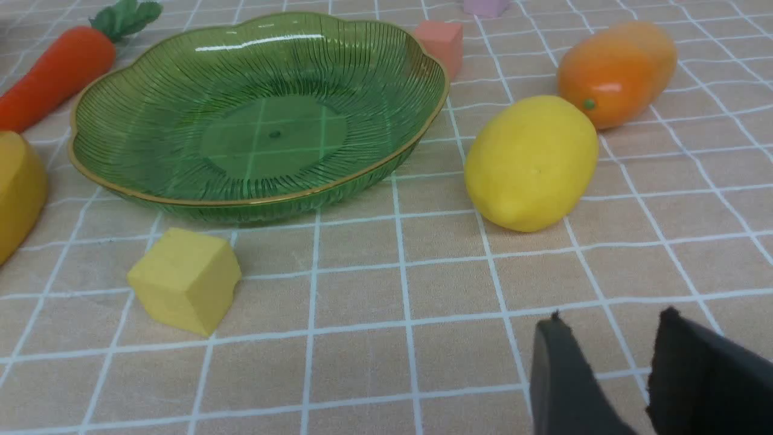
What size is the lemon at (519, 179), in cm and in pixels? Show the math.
Real size ≈ 7.5 cm
Opposite edges: (489, 221), (573, 105)
Size in the image = √((573 − 489)² + (221 − 105)²) = 143 px
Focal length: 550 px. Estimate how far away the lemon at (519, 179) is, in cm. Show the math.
Distance from the camera = focal length × real size ÷ size in the image = 550 × 7.5 ÷ 143 = 28.8 cm
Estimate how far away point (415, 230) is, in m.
0.313
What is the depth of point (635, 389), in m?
0.232
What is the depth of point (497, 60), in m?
0.456
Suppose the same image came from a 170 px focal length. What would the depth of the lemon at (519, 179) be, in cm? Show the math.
Distance from the camera = focal length × real size ÷ size in the image = 170 × 7.5 ÷ 143 = 8.9 cm
